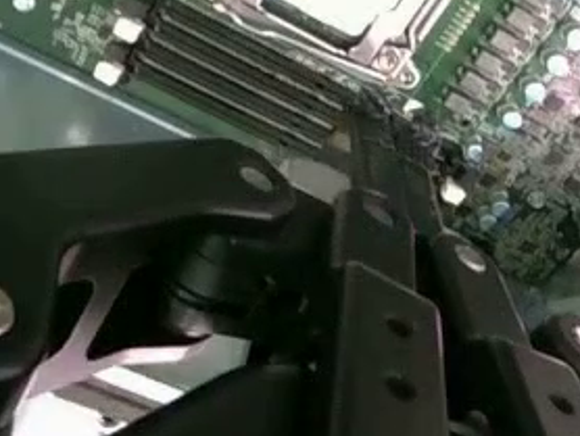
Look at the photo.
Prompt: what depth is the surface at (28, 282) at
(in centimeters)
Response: About 7.8 cm.

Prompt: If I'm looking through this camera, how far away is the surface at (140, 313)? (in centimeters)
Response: About 10.9 cm.

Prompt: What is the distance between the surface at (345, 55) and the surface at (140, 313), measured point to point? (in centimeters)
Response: About 23.1 cm.

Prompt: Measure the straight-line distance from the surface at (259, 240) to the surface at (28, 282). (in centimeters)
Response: About 3.8 cm.

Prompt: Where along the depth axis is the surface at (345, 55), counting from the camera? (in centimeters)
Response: About 32.2 cm.

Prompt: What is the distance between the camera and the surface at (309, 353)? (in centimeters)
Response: About 9.4 cm.

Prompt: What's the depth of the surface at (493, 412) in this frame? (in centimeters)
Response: About 9.3 cm.

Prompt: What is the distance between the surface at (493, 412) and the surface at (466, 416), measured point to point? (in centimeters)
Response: About 0.5 cm.

